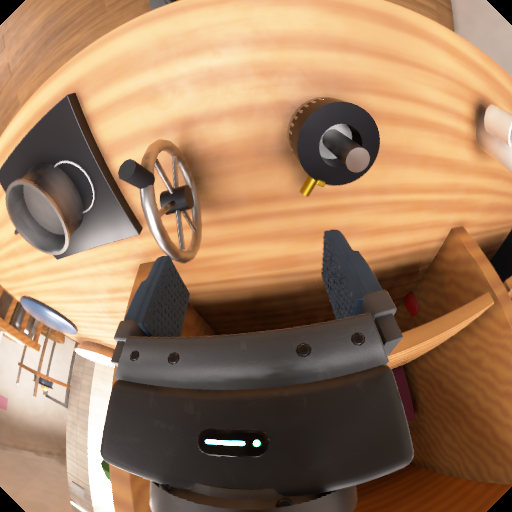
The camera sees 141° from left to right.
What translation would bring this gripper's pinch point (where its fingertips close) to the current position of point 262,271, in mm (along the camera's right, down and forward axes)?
(18, 24, 282)

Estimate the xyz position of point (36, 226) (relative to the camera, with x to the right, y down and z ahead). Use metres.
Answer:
(-0.384, -0.052, 0.214)

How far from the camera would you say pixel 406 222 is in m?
0.34

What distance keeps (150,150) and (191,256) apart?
11.0 centimetres

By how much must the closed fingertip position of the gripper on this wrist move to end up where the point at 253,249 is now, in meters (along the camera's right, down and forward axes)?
(0.000, -0.018, 0.233)

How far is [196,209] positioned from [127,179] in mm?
140

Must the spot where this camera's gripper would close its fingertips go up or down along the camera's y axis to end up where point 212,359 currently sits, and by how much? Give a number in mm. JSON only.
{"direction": "down", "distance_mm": 27}

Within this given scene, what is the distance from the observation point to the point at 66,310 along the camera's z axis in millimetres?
516

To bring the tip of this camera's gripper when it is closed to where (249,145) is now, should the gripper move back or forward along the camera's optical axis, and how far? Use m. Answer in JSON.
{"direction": "forward", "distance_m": 0.096}

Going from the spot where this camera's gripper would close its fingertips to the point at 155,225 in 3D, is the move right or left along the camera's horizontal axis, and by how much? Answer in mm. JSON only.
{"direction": "left", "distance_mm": 72}

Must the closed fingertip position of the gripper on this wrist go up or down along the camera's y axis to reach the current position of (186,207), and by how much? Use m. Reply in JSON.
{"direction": "up", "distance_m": 0.054}

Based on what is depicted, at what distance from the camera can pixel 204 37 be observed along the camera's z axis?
122 mm

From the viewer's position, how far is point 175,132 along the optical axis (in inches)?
8.00

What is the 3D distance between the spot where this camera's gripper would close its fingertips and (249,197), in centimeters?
17.7

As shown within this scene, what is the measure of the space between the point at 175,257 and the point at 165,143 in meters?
0.11

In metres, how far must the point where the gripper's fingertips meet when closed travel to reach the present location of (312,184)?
0.16

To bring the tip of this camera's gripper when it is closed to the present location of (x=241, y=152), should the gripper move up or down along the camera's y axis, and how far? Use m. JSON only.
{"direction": "up", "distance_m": 0.134}

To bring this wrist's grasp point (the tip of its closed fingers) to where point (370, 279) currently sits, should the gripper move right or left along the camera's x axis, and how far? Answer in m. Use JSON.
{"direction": "right", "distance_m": 0.055}

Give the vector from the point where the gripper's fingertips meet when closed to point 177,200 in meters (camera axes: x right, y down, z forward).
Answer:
(-0.071, -0.060, 0.055)

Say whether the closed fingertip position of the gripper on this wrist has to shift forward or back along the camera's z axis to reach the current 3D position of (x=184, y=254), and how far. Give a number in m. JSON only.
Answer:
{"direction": "forward", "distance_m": 0.055}
